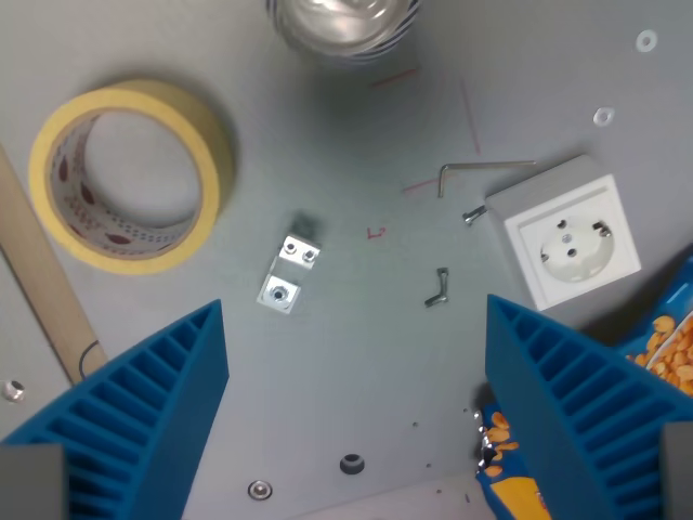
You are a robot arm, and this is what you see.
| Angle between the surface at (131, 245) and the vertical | 0° |
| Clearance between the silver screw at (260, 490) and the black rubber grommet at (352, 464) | 5.4 centimeters |
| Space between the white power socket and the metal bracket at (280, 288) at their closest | 10.3 centimeters |
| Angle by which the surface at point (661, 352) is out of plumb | 80° |
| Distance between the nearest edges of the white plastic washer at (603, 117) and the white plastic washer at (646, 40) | 3.4 centimeters |
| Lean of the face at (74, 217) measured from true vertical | 0° |
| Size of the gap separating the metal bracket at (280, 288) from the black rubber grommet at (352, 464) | 13.3 centimeters |
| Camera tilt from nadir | 21° |
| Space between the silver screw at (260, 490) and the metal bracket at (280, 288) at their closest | 15.1 centimeters |
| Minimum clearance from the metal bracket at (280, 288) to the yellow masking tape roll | 4.2 centimeters |
